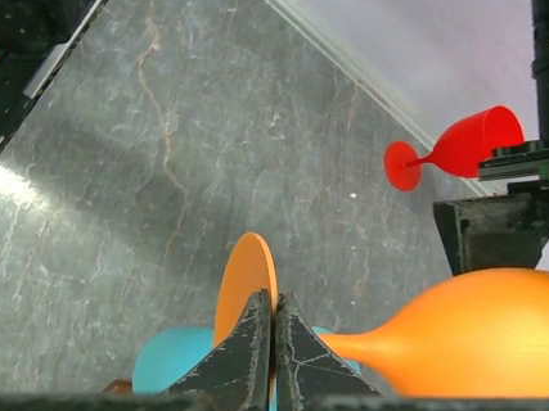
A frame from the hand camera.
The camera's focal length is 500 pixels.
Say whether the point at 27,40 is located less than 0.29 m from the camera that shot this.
No.
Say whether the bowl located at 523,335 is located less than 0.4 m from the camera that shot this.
Yes.
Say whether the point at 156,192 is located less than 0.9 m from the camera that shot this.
Yes.
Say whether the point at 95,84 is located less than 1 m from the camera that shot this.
Yes.
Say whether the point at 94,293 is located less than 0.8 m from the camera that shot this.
Yes.
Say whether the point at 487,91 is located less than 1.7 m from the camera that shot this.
Yes.
